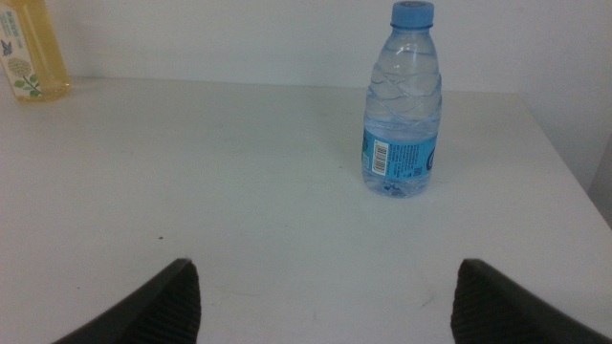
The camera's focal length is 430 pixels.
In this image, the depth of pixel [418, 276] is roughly 31.1 cm.
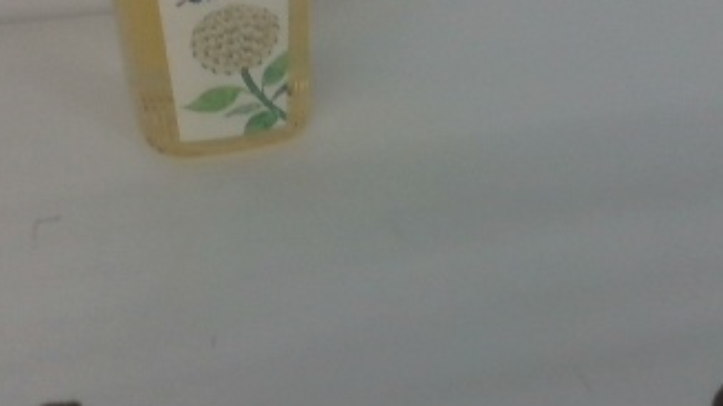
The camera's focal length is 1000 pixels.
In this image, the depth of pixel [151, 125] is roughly 36.1 cm.
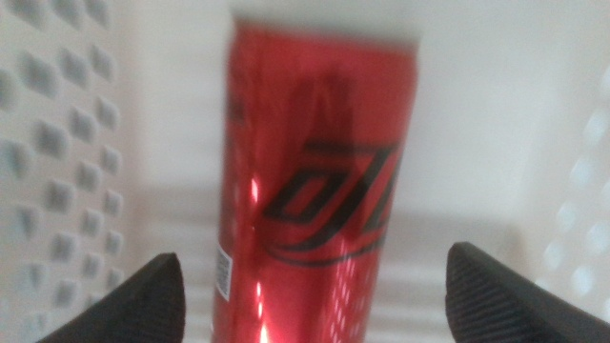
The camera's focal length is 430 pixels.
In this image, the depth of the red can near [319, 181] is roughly 14.1 cm.
